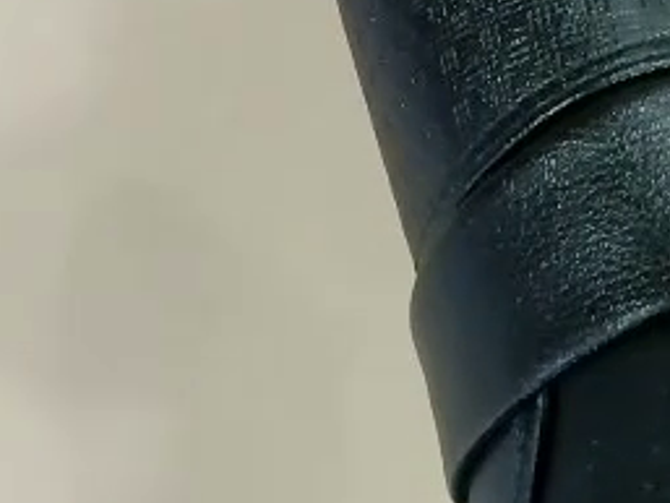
Q: Please determine whether the surface at (16,19) is closer to the camera than the surface at (407,499).
A: yes
Q: In this picture, how far from the camera is the surface at (147,246)? Tell me briefly.
A: 34.0 centimeters from the camera.
Q: what depth is the surface at (199,69) at
Answer in a sentence.
A: The surface at (199,69) sits about 32.1 centimeters away.
Q: Determine whether the surface at (84,444) is located at a distance greater than 20 centimeters from the camera.
A: yes
Q: How far does the camera sit from the surface at (366,225)? Tell me briefly.
A: 34.1 centimeters from the camera.
Q: Now find how far the surface at (84,444) is from the surface at (16,19). Tell me briefly.
A: About 16.6 centimeters apart.
Q: Guess how far the surface at (160,196) is from the lens. Answer in a sentence.
A: It's roughly 33.4 centimeters from the lens.
